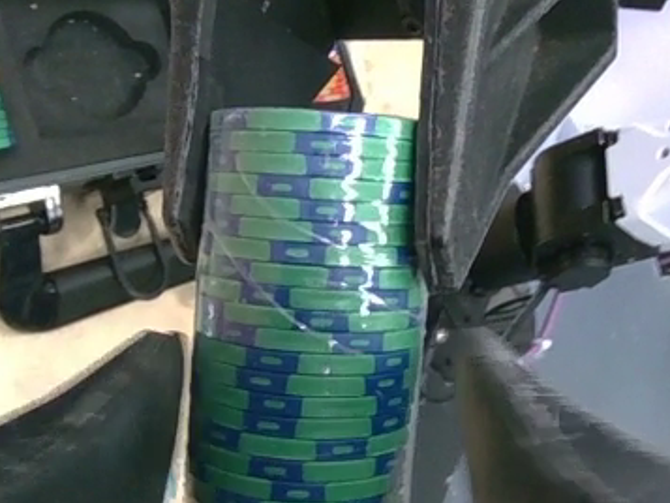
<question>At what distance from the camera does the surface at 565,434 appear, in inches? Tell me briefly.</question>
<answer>Along the camera's viewing axis, the surface at 565,434 is 3.7 in out.</answer>
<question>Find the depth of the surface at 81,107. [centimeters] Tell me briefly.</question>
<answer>The camera is separated from the surface at 81,107 by 36.3 cm.</answer>
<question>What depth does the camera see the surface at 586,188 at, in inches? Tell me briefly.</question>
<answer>The surface at 586,188 sits 19.4 in from the camera.</answer>
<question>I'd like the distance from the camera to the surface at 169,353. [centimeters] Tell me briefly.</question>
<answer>Seen from the camera, the surface at 169,353 lies at a depth of 13.7 cm.</answer>
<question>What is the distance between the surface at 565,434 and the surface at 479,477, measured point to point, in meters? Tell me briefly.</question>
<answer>The straight-line distance between the surface at 565,434 and the surface at 479,477 is 0.035 m.</answer>
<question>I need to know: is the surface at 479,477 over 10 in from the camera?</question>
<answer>nope</answer>
